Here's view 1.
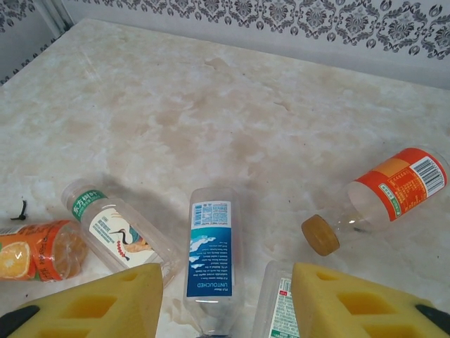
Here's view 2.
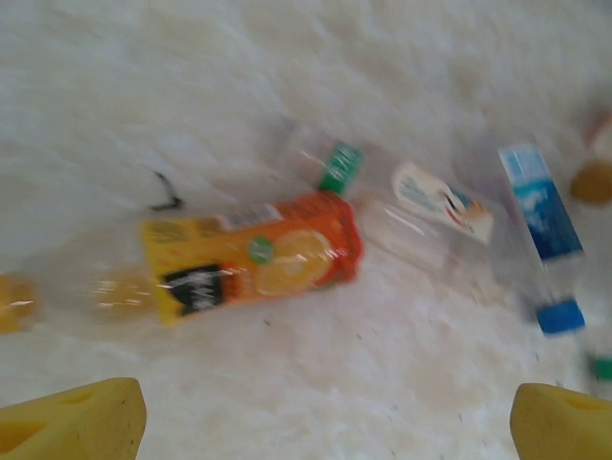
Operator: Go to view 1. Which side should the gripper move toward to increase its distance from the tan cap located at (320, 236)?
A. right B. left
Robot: B
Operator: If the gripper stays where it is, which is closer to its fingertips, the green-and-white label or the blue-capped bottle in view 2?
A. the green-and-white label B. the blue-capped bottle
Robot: A
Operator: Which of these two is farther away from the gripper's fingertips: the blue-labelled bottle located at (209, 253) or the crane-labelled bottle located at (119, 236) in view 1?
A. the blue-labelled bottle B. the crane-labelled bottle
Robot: B
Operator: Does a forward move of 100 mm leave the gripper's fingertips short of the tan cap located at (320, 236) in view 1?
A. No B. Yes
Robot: B
